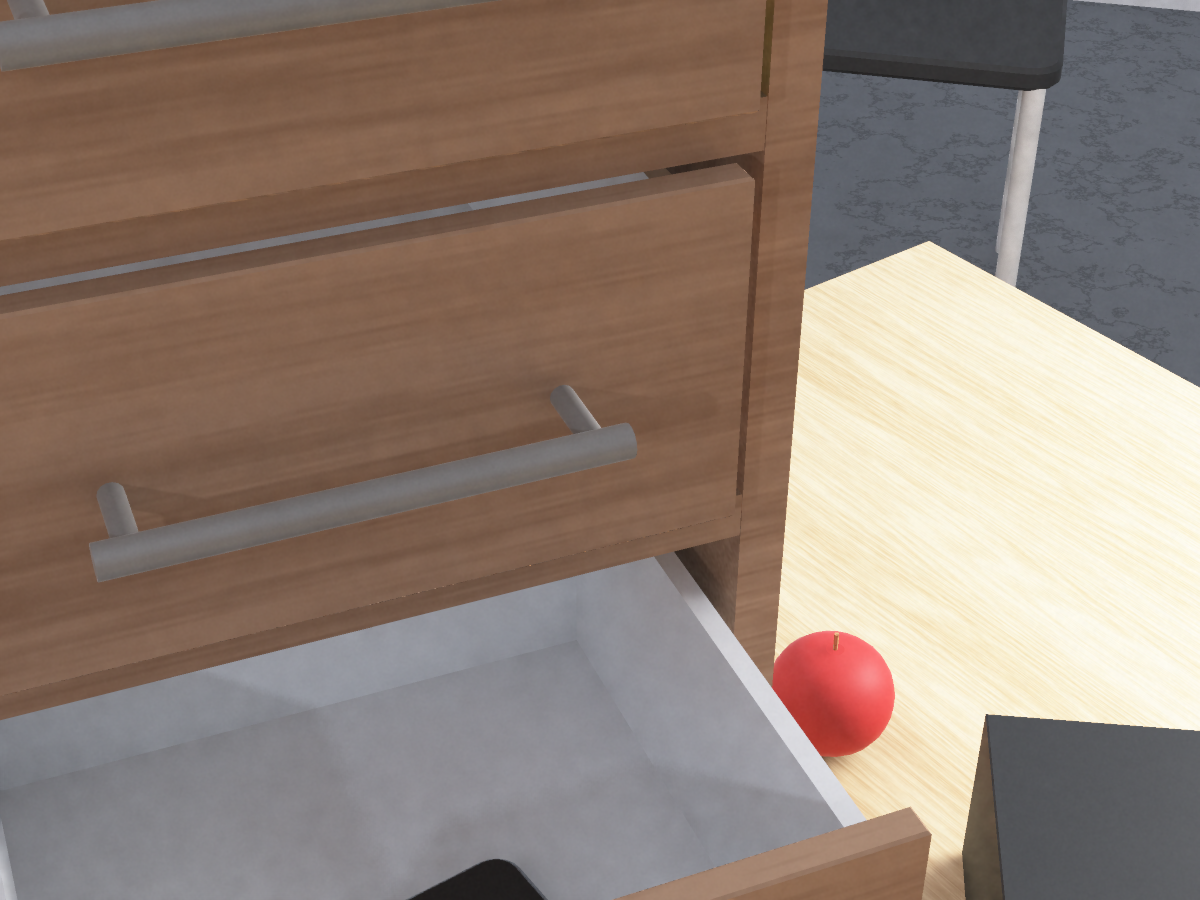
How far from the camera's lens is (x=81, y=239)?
0.497 m

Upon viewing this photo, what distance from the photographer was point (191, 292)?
504mm

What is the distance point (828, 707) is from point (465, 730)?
25.6cm

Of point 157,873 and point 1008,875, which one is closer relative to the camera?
point 157,873

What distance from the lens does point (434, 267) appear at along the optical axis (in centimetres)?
53.0

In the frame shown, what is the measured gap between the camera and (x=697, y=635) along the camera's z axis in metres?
0.658

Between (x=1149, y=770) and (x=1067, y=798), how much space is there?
0.146 ft

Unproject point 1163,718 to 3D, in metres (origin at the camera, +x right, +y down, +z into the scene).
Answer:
(0.305, 0.145, 1.006)

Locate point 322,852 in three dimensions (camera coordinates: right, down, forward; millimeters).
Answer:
(-104, 151, 697)

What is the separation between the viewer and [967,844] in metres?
0.905

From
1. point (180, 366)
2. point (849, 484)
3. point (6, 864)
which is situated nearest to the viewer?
point (180, 366)

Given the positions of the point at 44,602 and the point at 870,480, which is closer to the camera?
the point at 44,602

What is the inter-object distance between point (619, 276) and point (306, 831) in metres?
0.273

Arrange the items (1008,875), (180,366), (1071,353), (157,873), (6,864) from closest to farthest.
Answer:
1. (180,366)
2. (6,864)
3. (157,873)
4. (1008,875)
5. (1071,353)

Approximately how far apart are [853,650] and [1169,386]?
43.9cm

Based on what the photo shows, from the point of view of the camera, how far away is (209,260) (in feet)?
1.680

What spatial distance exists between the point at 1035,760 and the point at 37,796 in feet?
1.424

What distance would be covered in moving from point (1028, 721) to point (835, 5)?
171.3 cm

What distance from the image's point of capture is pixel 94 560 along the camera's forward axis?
1.634 ft

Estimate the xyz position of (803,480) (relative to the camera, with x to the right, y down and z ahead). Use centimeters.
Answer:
(13.0, 1.9, 118.4)

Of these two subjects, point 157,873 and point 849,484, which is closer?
point 157,873

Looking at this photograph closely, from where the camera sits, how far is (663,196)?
547 mm

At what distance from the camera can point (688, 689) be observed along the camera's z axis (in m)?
0.679
